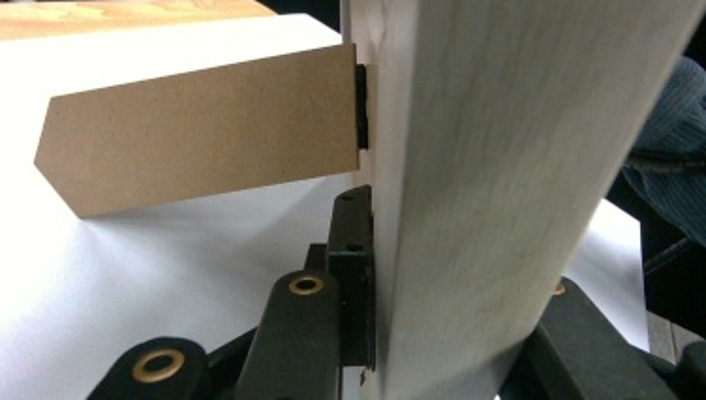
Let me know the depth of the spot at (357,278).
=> 3 inches.
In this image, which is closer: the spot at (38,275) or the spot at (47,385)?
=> The spot at (47,385).
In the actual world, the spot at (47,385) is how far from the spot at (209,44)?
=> 13 inches.
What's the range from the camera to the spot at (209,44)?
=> 16 inches.
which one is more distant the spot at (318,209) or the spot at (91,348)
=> The spot at (318,209).
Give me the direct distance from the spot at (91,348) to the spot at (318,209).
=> 6 inches.
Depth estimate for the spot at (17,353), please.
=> 6 inches.
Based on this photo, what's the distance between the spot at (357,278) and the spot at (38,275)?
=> 7 inches.
